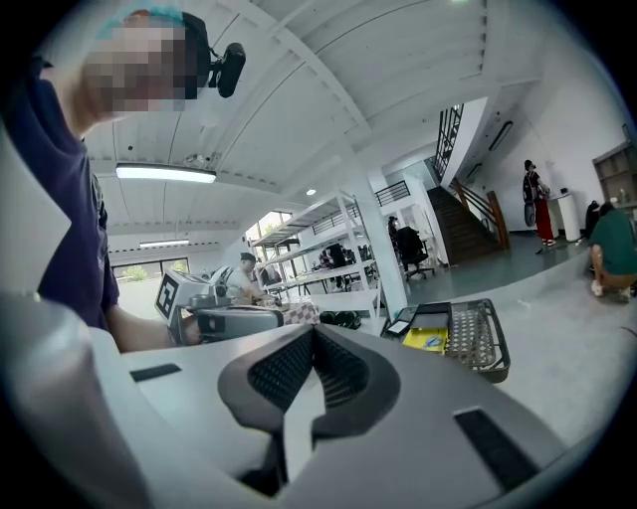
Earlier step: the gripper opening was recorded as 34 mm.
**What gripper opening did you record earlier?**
The recorded gripper opening was 34 mm.

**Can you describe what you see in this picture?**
A wide fisheye view shows a bright white indoor workspace with a person leaning in at the left, a few other people around the room, and a gripper in the foreground.

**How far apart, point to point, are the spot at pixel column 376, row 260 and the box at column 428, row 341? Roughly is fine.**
1.4 meters

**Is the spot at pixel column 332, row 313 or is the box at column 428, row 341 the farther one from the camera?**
The spot at pixel column 332, row 313

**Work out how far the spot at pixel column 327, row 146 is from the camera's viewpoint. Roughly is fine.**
2.1 meters

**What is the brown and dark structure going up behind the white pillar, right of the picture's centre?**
It is a staircase with a railing.

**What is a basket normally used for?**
A basket is normally used for holding and carrying things.

